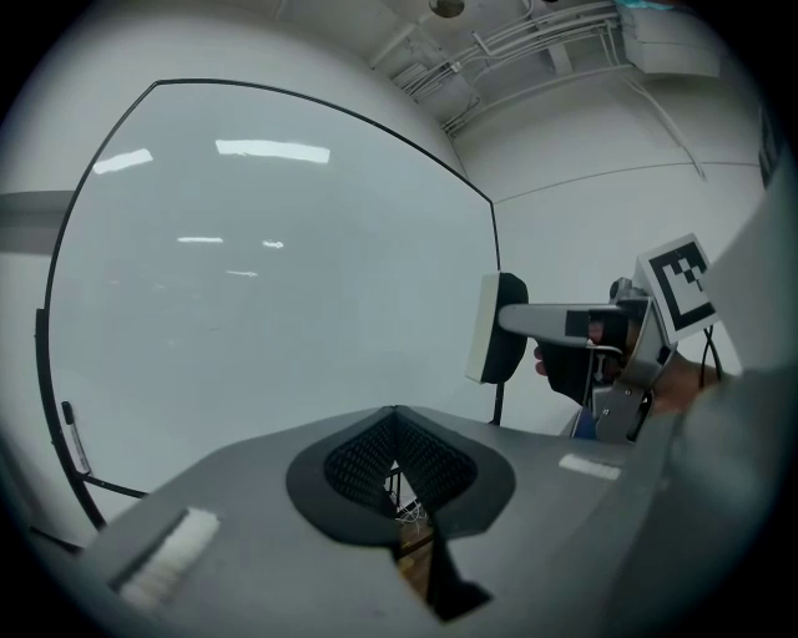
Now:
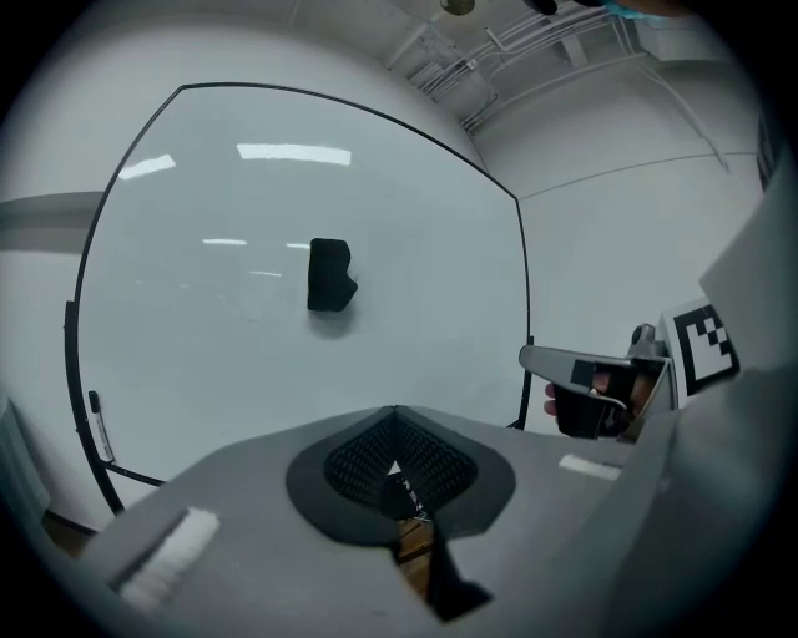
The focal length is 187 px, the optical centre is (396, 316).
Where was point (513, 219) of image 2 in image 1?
[486, 223]
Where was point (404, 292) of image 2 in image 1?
[379, 292]
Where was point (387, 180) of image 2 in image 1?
[364, 181]
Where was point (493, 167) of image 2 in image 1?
[470, 170]
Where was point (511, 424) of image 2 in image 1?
[489, 422]
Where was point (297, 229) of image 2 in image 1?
[272, 228]
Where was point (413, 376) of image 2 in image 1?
[388, 376]
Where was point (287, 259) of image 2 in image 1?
[263, 259]
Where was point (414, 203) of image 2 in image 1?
[390, 205]
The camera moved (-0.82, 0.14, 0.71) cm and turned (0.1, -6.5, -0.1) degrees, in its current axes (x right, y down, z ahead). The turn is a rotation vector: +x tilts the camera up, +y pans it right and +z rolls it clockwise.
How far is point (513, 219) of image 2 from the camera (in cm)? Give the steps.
In image 1: (486, 223)
Lens distortion: too large to triangulate
Depth ≈ 60.2 cm
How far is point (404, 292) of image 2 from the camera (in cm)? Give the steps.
In image 1: (379, 292)
Lens distortion: small
Corrected for the turn = (379, 292) rotated by (-0.1, 6.5, 0.1) degrees = (400, 292)
Shift in x = 400 - 404 = -4 px, too small to triangulate
Depth ≈ 36.2 cm
